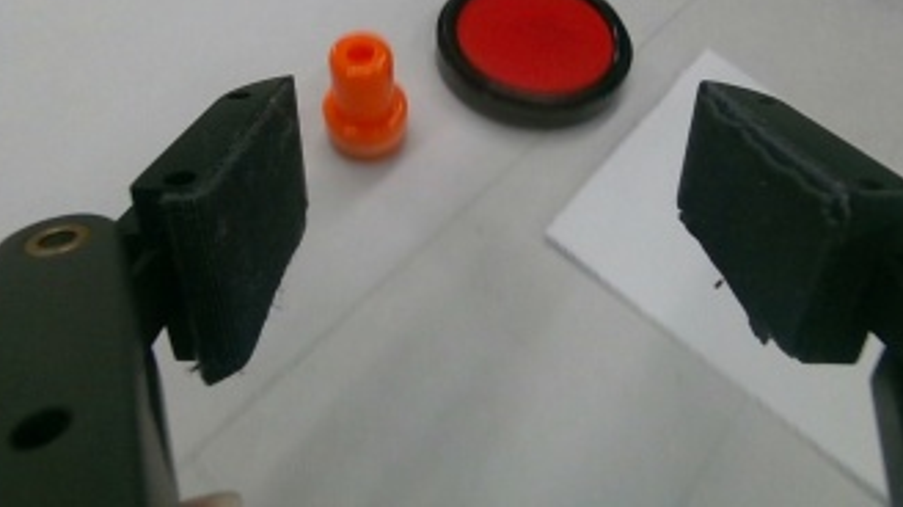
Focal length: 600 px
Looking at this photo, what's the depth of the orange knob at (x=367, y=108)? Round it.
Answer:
about 18 centimetres
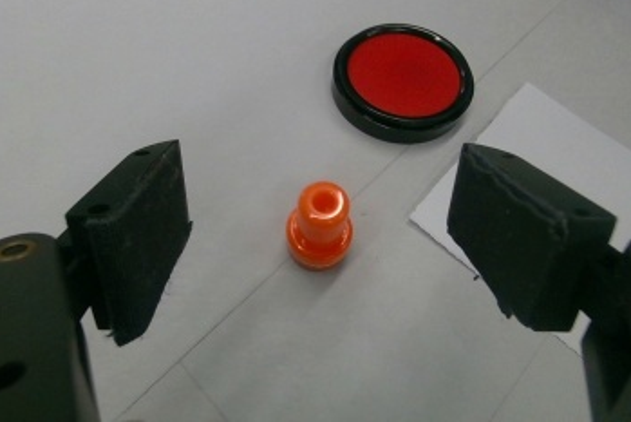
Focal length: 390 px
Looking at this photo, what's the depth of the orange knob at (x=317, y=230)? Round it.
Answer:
about 14 centimetres
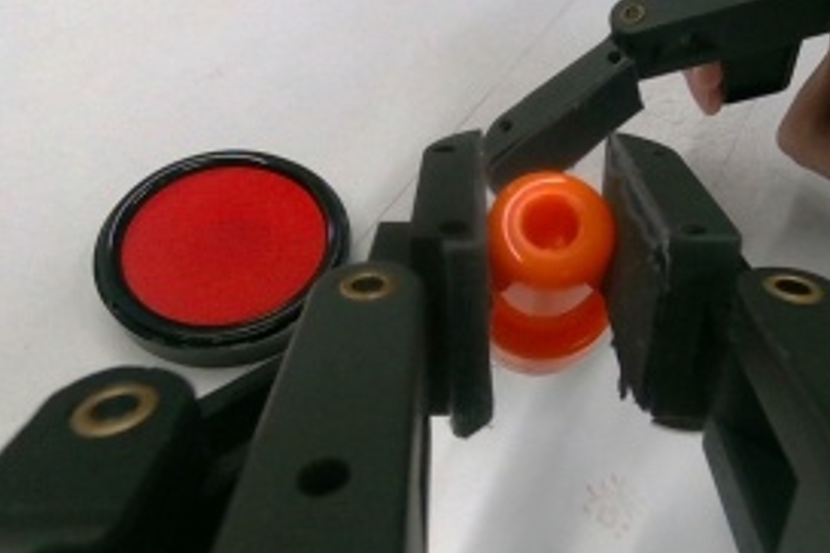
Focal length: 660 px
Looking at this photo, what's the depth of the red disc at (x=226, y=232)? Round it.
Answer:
about 19 centimetres
